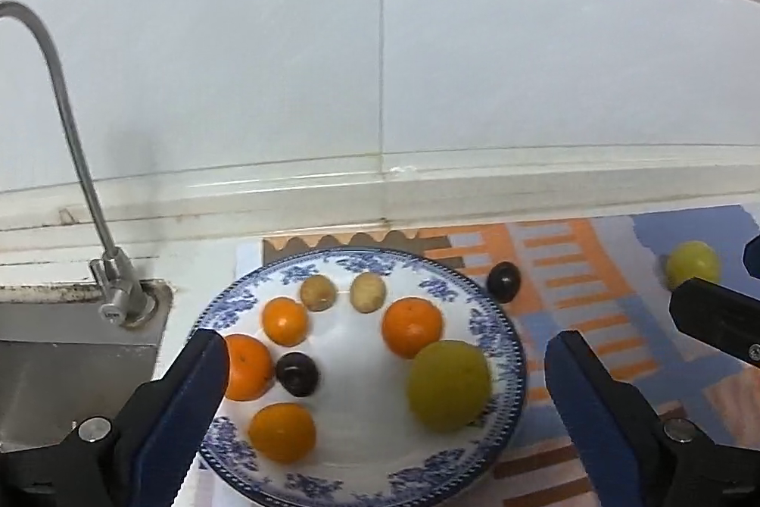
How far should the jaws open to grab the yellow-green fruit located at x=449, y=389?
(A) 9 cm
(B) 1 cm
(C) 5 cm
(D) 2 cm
(C)
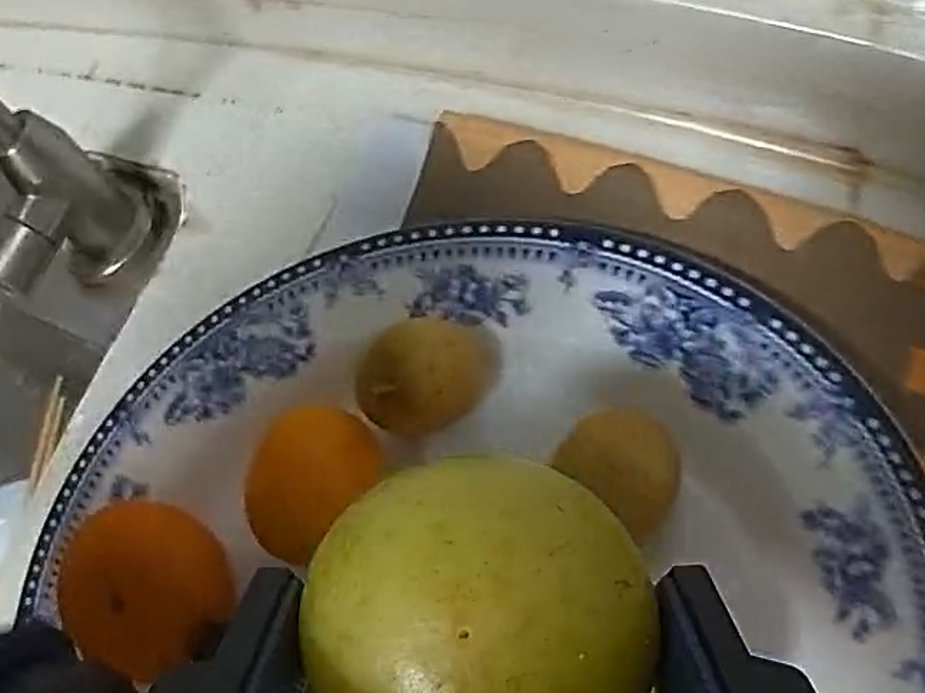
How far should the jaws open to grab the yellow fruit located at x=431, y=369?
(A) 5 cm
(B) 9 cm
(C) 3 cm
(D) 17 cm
(C)
